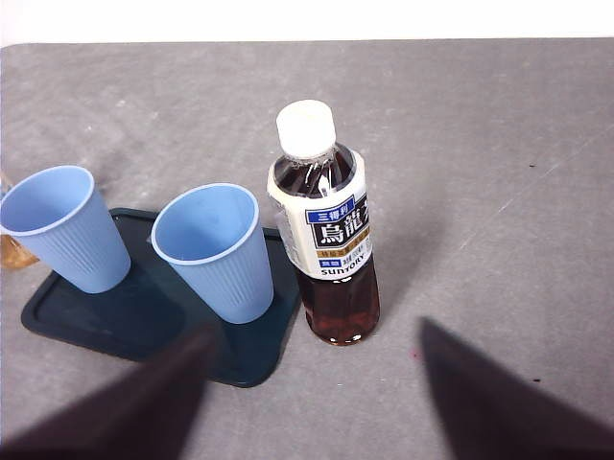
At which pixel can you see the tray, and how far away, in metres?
(126,322), 0.400 metres

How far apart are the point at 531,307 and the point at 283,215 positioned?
23.2cm

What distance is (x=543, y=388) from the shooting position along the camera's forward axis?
0.318 metres

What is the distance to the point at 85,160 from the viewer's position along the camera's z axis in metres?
0.581

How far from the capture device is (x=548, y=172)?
0.456 m

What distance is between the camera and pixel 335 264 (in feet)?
0.948

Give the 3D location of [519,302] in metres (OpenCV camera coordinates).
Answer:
(0.172, 0.062, 0.365)

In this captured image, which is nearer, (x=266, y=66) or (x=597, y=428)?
(x=597, y=428)

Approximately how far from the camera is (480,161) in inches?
18.88

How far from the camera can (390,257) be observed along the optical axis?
1.356 ft

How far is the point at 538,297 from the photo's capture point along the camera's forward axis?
365 millimetres

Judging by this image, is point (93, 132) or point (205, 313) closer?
point (205, 313)

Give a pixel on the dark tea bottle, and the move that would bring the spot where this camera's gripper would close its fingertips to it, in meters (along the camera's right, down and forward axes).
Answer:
[326, 224], offset (0.006, -0.032, 0.136)

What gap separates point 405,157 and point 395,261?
149 millimetres

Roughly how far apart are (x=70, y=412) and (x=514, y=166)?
480mm

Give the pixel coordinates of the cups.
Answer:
(215, 250)

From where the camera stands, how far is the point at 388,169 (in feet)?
1.617

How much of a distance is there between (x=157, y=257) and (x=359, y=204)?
10.58 inches

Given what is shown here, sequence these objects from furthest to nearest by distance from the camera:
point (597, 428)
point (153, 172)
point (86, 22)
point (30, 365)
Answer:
point (86, 22) → point (153, 172) → point (30, 365) → point (597, 428)

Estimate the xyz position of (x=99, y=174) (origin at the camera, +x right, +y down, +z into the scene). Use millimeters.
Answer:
(-276, -69, 556)
